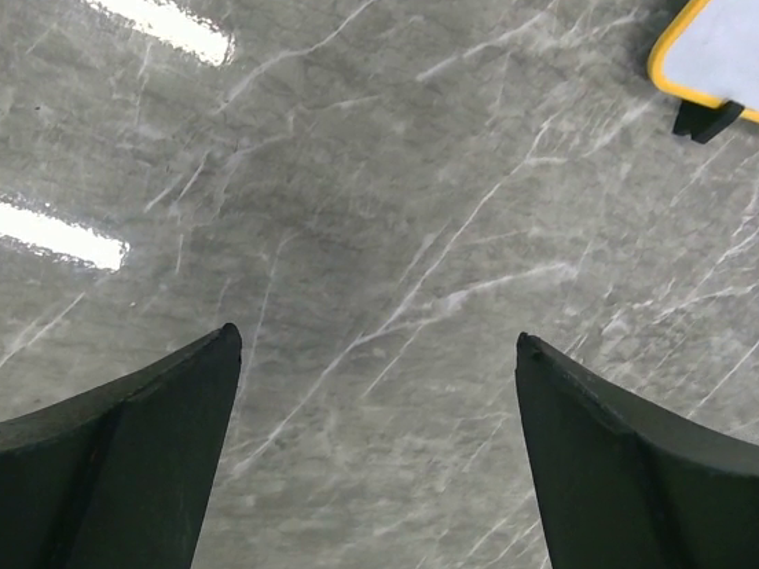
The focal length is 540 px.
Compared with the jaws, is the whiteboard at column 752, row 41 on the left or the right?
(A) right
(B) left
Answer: (A) right
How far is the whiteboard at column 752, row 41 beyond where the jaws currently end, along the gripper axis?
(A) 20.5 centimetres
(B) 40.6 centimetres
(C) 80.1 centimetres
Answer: (A) 20.5 centimetres
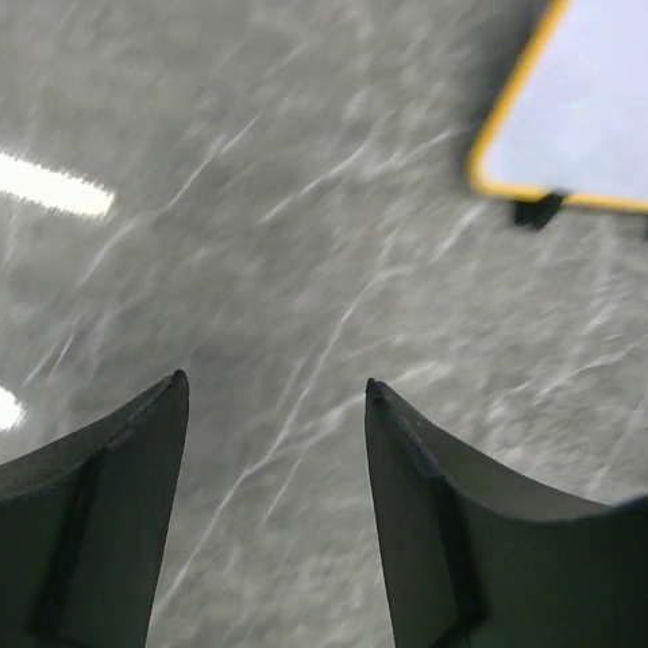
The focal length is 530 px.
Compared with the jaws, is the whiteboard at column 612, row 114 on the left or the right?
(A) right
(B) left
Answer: (A) right
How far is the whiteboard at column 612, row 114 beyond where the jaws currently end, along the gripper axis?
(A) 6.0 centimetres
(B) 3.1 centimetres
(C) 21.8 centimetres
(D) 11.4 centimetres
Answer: (C) 21.8 centimetres
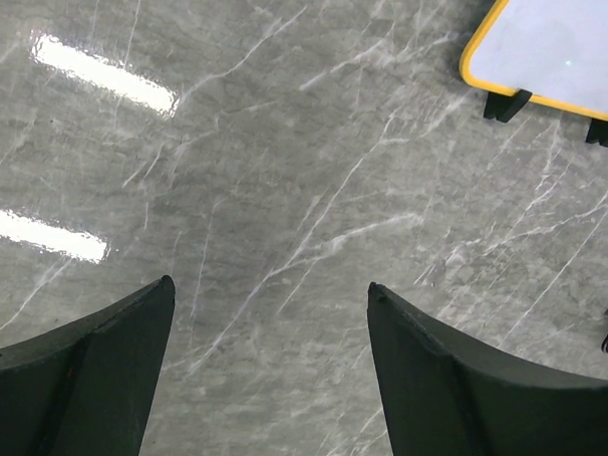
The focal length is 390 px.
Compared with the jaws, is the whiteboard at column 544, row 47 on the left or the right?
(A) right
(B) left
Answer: (A) right
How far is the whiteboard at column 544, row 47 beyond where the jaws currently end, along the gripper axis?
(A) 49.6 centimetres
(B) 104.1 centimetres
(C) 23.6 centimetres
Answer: (C) 23.6 centimetres
